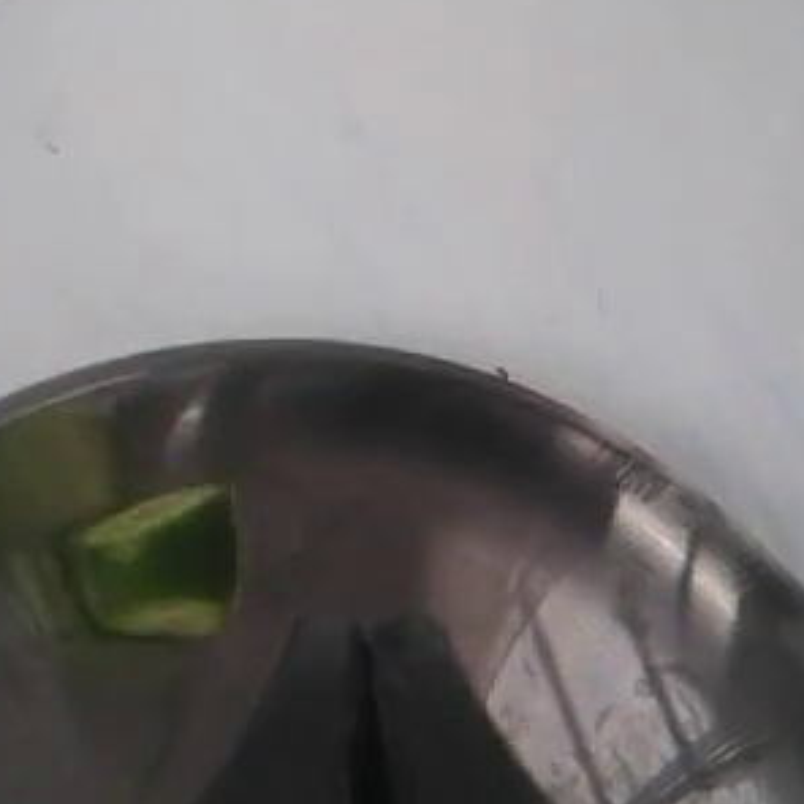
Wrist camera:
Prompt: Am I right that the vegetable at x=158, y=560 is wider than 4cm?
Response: No.

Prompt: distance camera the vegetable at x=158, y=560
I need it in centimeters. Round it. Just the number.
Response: 23

